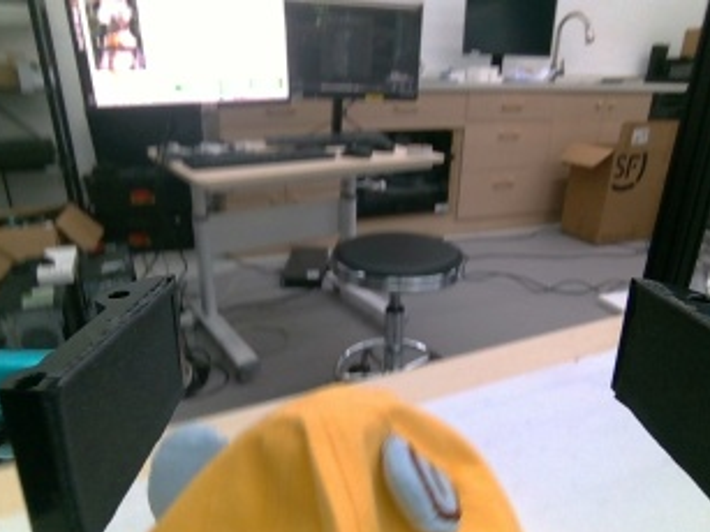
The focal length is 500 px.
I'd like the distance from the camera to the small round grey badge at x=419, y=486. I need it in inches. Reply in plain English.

The z-distance from the camera to the small round grey badge at x=419, y=486 is 7.4 in.

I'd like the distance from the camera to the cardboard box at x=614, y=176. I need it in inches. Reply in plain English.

The z-distance from the camera to the cardboard box at x=614, y=176 is 103.8 in.

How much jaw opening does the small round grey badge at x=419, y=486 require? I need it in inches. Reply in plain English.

Edge to edge, the small round grey badge at x=419, y=486 spans 0.8 in.

